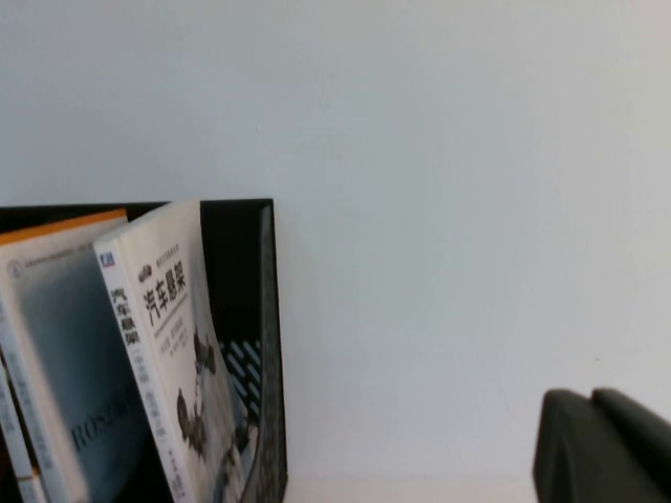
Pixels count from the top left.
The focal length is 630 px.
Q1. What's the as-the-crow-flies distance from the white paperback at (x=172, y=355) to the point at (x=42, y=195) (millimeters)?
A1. 234 millimetres.

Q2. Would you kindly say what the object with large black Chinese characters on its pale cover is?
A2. It is a book.

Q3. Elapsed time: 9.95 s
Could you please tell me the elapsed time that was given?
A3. 9.95 s

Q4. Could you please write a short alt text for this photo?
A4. A few books lean in a black holder against a plain pale wall, with a dark shape at the lower right.

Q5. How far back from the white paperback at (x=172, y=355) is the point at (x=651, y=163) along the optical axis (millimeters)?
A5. 98 millimetres.

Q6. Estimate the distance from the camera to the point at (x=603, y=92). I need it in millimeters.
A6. 531 millimetres.

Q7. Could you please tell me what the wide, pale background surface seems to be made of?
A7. Smooth painted wall, seemingly plaster

